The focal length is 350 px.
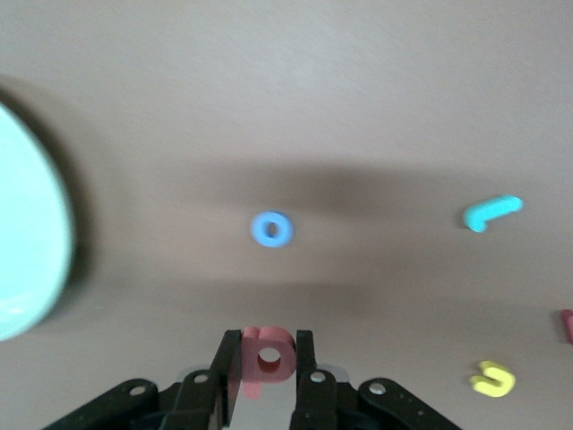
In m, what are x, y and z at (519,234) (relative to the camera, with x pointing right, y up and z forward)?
(0.153, -0.010, 0.228)

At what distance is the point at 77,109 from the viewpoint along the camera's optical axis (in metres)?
0.23

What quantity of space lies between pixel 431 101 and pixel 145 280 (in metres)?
0.23

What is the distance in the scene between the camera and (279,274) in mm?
249

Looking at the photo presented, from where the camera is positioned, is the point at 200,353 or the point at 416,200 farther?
the point at 200,353

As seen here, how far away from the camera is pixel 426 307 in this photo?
0.25 metres

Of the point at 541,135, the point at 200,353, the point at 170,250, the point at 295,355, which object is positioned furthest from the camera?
the point at 200,353

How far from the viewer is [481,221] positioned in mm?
220

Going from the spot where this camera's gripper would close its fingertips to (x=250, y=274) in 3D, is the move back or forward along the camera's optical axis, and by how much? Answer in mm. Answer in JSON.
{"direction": "forward", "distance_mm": 87}

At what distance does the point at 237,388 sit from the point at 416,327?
6.15 inches

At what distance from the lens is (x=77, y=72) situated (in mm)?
220

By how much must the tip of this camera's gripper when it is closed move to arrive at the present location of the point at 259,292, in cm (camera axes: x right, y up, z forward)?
(-1.2, 0.8, 9.0)

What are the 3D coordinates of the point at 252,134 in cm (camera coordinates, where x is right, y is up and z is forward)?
(-2.4, 5.4, 22.3)

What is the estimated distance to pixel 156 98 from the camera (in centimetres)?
22.2

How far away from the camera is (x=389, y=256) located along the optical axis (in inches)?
9.42

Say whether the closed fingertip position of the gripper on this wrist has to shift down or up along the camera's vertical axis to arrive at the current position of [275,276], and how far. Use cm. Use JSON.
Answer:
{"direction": "up", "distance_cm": 2.1}

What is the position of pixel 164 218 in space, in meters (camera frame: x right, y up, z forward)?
(-0.088, 0.001, 0.244)

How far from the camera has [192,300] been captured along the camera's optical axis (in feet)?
0.85

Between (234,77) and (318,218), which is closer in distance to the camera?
(234,77)

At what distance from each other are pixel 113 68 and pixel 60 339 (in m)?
0.22

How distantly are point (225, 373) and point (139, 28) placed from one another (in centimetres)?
20.4

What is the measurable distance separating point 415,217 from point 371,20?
0.12 m

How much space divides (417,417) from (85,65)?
0.842ft

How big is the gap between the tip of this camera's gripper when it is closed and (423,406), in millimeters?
81

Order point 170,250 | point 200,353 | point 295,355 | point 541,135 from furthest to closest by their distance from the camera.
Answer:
point 200,353
point 170,250
point 541,135
point 295,355

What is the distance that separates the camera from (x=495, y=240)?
0.23 m
